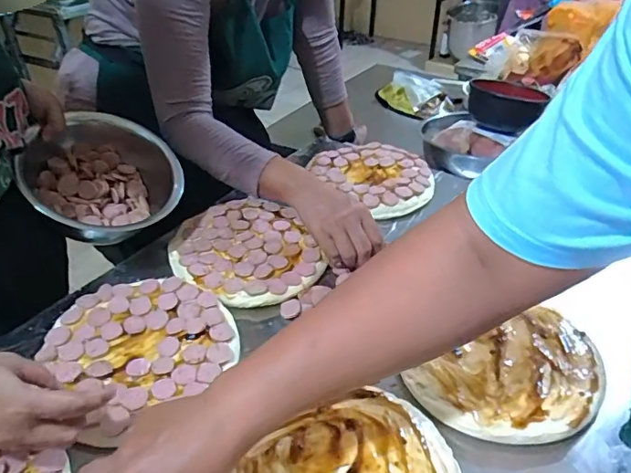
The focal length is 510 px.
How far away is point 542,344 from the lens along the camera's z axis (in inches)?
21.45

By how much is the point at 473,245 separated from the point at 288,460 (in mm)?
248

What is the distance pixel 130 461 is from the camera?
35.4cm

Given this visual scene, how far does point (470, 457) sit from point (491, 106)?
65.8cm

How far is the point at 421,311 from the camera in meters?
0.341

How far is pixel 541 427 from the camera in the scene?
464mm

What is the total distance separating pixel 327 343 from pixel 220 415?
0.090 m

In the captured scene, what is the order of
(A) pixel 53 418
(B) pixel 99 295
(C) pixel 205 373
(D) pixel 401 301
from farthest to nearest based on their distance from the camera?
(B) pixel 99 295 → (C) pixel 205 373 → (A) pixel 53 418 → (D) pixel 401 301

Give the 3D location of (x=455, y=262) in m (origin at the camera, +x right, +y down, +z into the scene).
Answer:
(0.091, 0.017, 0.338)

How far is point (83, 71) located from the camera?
0.810 m

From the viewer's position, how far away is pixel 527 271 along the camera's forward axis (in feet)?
1.095

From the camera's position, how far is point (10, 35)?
6.876 ft

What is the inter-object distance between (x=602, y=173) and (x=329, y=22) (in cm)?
76.4

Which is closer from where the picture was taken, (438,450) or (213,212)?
(438,450)

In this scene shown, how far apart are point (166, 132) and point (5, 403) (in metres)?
0.439

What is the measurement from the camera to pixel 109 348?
52.8 cm

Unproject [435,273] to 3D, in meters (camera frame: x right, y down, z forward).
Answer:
(0.079, 0.024, 0.339)

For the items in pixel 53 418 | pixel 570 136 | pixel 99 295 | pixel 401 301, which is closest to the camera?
pixel 570 136

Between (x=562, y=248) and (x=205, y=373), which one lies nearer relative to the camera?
(x=562, y=248)

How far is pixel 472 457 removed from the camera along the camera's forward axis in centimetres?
46.0

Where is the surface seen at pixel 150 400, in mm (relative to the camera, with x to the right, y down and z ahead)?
(-157, 155, 480)

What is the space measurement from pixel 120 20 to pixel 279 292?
0.514 meters
